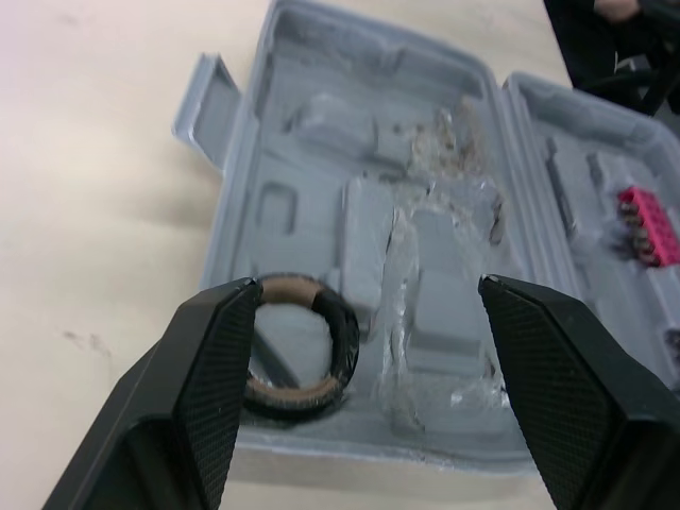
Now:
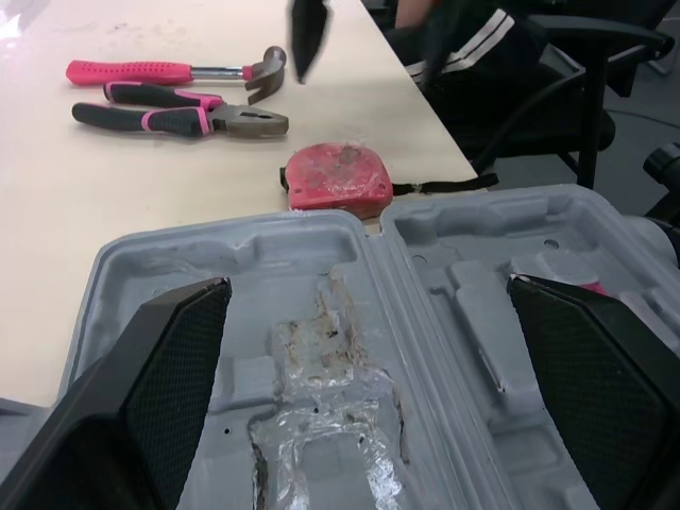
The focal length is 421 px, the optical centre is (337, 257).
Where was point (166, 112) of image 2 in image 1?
out of view
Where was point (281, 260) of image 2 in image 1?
[414, 77]
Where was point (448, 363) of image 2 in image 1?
[540, 195]
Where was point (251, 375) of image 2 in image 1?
[388, 145]
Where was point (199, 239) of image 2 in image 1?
[354, 28]
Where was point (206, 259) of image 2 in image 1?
[354, 50]
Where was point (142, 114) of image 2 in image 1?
out of view
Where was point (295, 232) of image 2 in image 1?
[435, 58]
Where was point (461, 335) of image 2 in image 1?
[549, 184]
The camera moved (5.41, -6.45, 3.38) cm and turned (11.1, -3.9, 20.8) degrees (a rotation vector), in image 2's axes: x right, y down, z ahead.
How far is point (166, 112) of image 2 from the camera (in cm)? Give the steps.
In image 1: out of view, so can't triangulate
Estimated depth: about 28.8 cm
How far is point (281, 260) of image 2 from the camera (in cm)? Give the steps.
In image 1: (414, 77)
Lens distortion: small
With the camera's turn undone = (414, 77) rotated by (-11.1, 3.9, -20.8) degrees = (386, 145)
Disparity in y = 145 - 260 = -115 px
Pixels from centre = 145 - 257 = -112 px
Depth = (focal length * move down - pixels from centre * move ahead) / disparity = (421 * (-6.45) - (-112) * 3.38) / (-115) = (-2715.45 - (-378.56)) / (-115) = -2336.89 / (-115) = 20.3 cm
